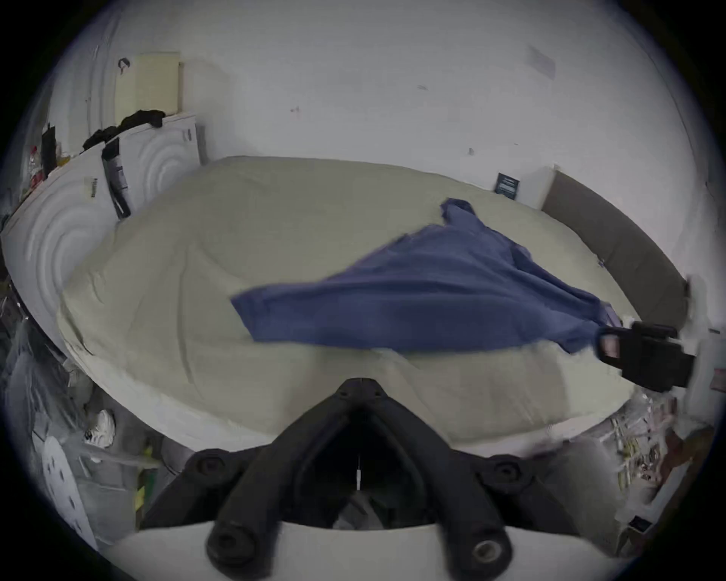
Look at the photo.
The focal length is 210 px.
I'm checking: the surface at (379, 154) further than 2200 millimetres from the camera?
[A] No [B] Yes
A
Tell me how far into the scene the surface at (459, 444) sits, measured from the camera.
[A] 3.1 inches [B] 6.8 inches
B
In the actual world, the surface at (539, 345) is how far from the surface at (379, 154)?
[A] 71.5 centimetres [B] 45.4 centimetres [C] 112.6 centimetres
C
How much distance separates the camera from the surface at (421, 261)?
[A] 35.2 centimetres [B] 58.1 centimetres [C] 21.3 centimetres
A
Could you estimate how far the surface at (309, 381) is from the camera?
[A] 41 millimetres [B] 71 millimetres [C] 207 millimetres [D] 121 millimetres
C
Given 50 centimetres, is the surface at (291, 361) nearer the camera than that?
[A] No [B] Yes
B
